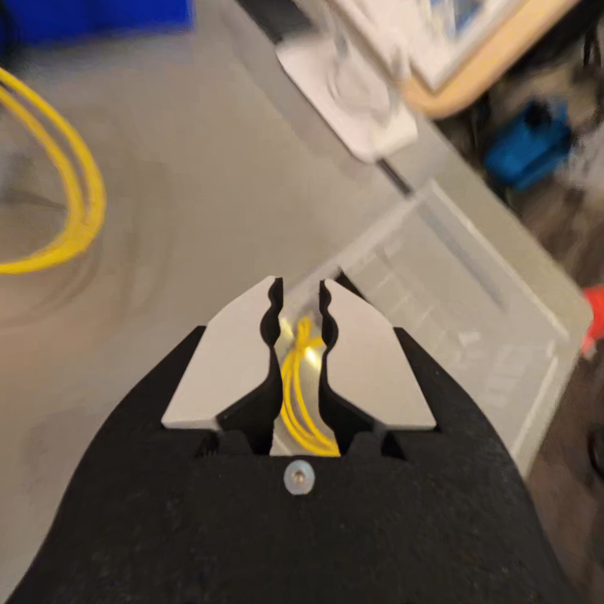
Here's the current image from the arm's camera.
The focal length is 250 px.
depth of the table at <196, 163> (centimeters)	31.5
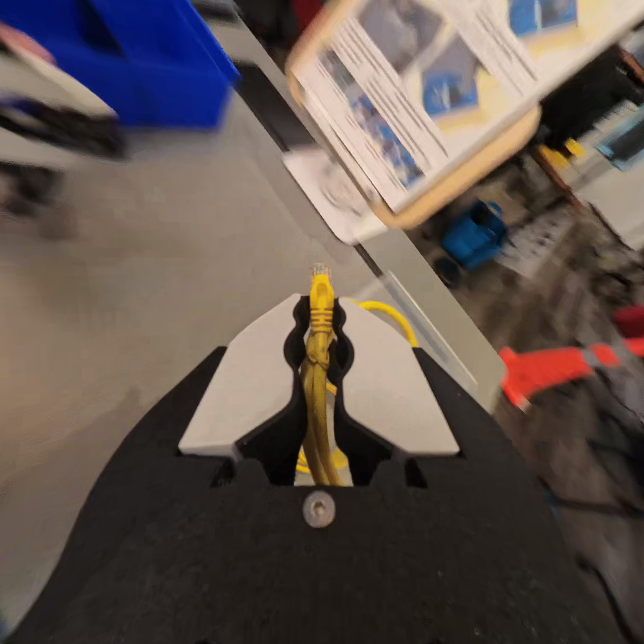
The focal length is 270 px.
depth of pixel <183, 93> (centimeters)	40.5
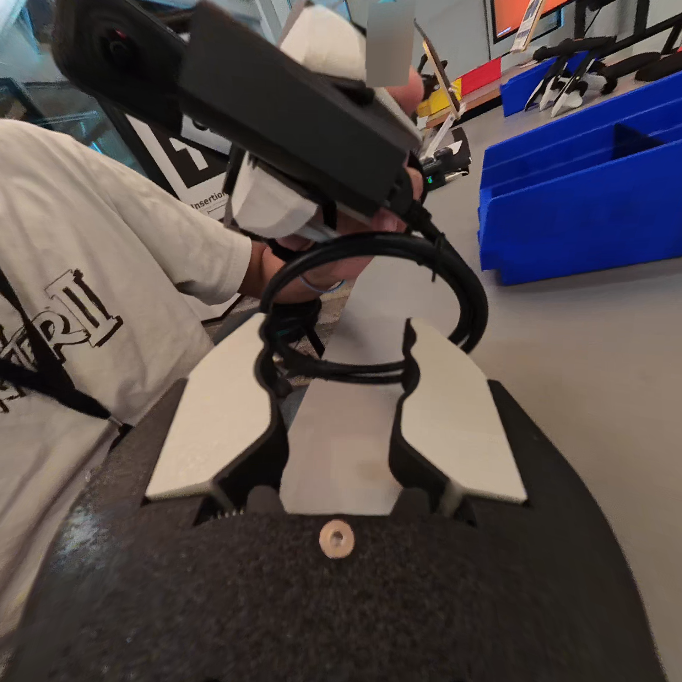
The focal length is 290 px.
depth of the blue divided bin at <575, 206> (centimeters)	24.2
